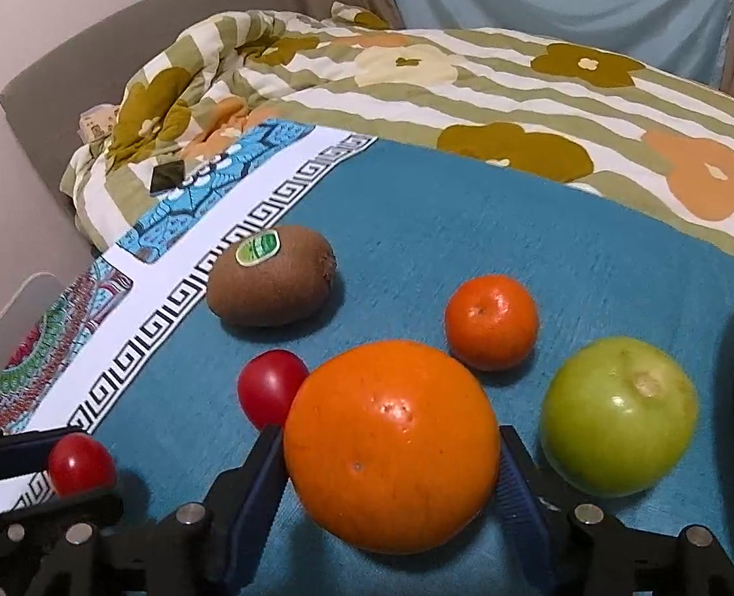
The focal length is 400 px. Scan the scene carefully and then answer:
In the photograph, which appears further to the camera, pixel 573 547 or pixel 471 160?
pixel 471 160

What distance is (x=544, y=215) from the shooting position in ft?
0.686

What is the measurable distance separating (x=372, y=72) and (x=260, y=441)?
940 millimetres

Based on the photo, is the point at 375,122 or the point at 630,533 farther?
the point at 375,122

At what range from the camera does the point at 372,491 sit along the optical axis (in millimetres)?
84

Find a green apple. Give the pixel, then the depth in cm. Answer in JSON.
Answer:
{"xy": [619, 416], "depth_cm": 8.9}

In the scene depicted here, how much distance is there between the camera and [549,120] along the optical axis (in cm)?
60.7

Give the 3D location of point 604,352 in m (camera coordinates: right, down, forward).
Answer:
(0.070, 0.015, 0.104)

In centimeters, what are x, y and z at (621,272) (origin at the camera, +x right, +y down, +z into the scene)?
(12.8, -1.6, 17.4)

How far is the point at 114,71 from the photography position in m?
0.881

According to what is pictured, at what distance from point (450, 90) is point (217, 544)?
86.2cm

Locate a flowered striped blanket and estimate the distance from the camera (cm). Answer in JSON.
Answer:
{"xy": [517, 82], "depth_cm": 74.6}

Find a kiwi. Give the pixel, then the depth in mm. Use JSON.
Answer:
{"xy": [272, 285], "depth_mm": 166}

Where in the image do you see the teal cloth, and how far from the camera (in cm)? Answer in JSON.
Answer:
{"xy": [452, 213], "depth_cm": 22.1}

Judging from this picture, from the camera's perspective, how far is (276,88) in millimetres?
897

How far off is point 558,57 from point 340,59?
554 millimetres

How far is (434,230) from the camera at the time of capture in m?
0.214

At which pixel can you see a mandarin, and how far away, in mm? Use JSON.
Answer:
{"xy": [491, 321], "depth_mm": 137}

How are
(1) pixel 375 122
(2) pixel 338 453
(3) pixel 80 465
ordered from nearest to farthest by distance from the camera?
(2) pixel 338 453, (3) pixel 80 465, (1) pixel 375 122

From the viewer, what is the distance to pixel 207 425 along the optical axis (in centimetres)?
16.2

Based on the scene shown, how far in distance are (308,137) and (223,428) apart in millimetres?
244

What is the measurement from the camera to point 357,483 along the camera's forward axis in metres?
0.086
